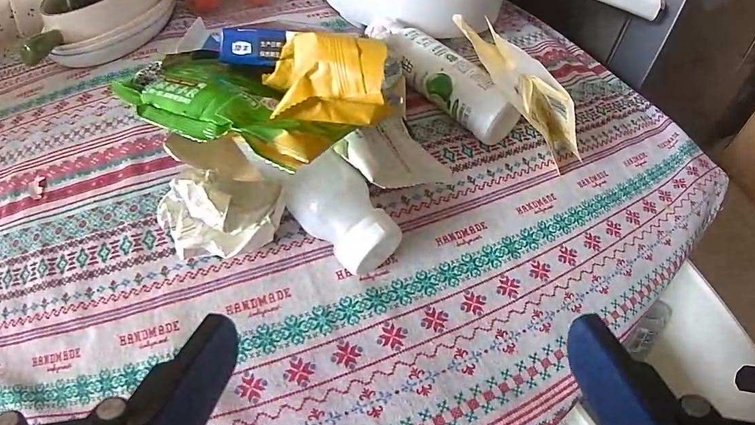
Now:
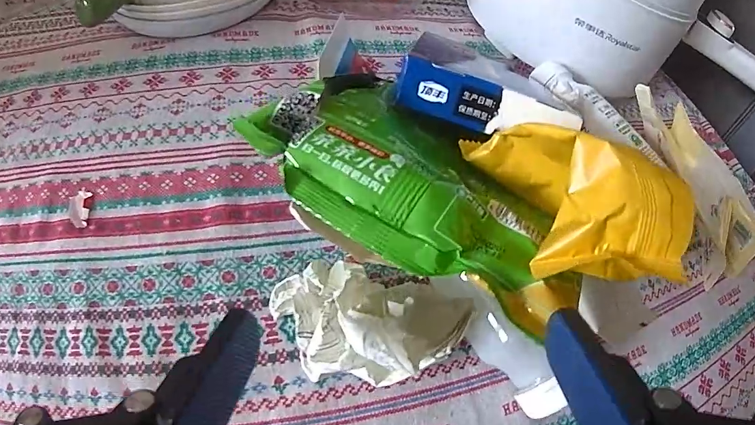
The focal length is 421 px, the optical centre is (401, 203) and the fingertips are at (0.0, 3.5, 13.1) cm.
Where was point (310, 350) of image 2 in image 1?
[177, 235]
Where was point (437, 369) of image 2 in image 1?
[279, 248]
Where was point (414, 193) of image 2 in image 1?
[208, 99]
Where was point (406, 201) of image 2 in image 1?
[202, 104]
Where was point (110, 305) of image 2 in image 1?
[57, 242]
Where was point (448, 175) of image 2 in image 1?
[237, 88]
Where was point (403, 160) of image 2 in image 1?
[205, 84]
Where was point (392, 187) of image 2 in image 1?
[196, 99]
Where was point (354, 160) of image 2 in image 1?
[176, 91]
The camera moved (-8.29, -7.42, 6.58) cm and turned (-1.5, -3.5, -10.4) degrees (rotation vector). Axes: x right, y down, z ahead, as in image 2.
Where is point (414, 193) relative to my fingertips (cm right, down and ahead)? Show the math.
Same point in image 1: (208, 99)
Lens distortion: too large to triangulate
Estimated depth ≈ 14.0 cm
Right of the camera = (x - centre x) · depth / focal length = (414 - 401) · 14.0 / 421 = 0.4 cm
Down from the camera = (y - centre y) · depth / focal length = (193 - 203) · 14.0 / 421 = -0.3 cm
Offset = (right, down, depth) - fingertips = (0.4, -0.3, 14.0) - (0.0, 3.5, 13.1) = (0.4, -3.8, 0.9) cm
Would the fingertips close on that exact spot? no
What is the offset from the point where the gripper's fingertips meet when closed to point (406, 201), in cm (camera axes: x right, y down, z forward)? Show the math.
Same point in image 1: (202, 104)
Lens distortion: too large to triangulate
Estimated depth ≈ 13.9 cm
Right of the camera = (x - centre x) · depth / focal length = (406 - 401) · 13.9 / 421 = 0.2 cm
Down from the camera = (y - centre y) · depth / focal length = (201 - 203) · 13.9 / 421 = -0.1 cm
Offset = (right, down, depth) - fingertips = (0.2, -0.1, 13.9) - (0.0, 3.5, 13.1) = (0.2, -3.6, 0.8) cm
Would the fingertips close on that exact spot? no
